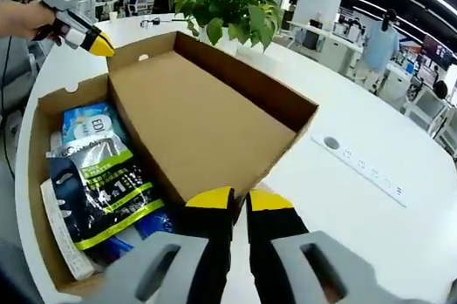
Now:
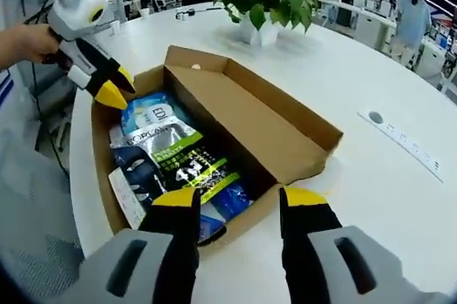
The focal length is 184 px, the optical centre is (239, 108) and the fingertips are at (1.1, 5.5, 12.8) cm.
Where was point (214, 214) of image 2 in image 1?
[135, 241]
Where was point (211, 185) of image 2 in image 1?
[132, 210]
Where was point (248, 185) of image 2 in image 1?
[172, 215]
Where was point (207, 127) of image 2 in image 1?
[136, 147]
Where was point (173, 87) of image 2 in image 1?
[113, 99]
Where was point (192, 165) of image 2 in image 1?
[116, 186]
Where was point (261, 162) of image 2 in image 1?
[180, 192]
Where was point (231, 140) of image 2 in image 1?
[154, 165]
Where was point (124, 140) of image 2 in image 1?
[59, 150]
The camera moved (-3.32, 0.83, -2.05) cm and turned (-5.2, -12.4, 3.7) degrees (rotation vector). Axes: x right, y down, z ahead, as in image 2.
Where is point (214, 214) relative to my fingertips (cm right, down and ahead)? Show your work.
In image 1: (135, 241)
Lens distortion: too large to triangulate
Depth ≈ 15.9 cm
Right of the camera ≈ -2.4 cm
Down from the camera ≈ 10.5 cm
Offset = (right, down, depth) − fingertips = (-2.4, 10.5, 15.9) − (1.1, 5.5, 12.8) = (-3.5, 5.0, 3.1) cm
Would the fingertips close on that exact spot? no
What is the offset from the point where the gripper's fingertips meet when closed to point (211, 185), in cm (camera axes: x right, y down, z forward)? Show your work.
In image 1: (132, 210)
Lens distortion: too large to triangulate
Depth ≈ 17.4 cm
Right of the camera ≈ -2.8 cm
Down from the camera ≈ 7.8 cm
Offset = (right, down, depth) − fingertips = (-2.8, 7.8, 17.4) − (1.1, 5.5, 12.8) = (-3.9, 2.3, 4.6) cm
Would the fingertips close on that exact spot? no
